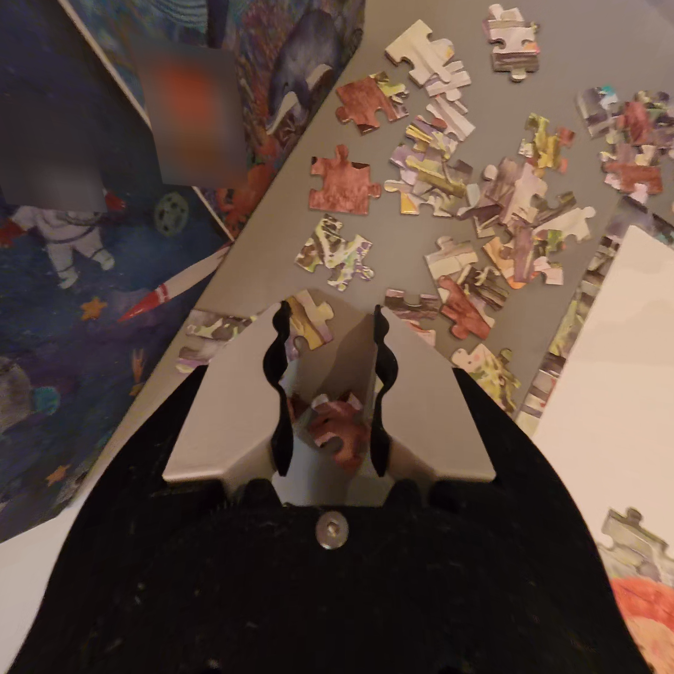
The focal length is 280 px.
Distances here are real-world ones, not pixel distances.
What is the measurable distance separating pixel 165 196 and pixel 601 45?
1.000 ft

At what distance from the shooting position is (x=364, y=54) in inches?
6.84

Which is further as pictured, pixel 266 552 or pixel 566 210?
pixel 566 210

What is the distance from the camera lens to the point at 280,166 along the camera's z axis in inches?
6.28

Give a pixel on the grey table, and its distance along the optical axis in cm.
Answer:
[255, 262], 15.3 cm

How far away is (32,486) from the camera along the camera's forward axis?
0.106 m

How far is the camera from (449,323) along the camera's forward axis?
163 mm

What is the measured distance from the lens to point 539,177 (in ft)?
0.591

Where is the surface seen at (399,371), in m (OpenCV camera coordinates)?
(0.020, 0.011, 0.093)

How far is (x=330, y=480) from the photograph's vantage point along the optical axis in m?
0.147

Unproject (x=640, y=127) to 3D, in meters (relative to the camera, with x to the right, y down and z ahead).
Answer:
(0.208, -0.143, 0.193)

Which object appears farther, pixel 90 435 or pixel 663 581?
pixel 663 581

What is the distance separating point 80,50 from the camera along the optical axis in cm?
6.2

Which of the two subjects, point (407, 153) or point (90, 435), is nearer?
point (90, 435)

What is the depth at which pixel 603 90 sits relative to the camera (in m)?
0.193

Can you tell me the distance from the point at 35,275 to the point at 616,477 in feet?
0.917

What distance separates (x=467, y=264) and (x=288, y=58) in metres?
0.133

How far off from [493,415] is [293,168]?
159mm

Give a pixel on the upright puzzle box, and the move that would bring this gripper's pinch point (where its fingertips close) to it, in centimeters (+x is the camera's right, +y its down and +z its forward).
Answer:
(109, 255), offset (-7.4, -1.2, -6.1)

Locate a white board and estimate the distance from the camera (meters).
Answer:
(601,383), 0.171 meters
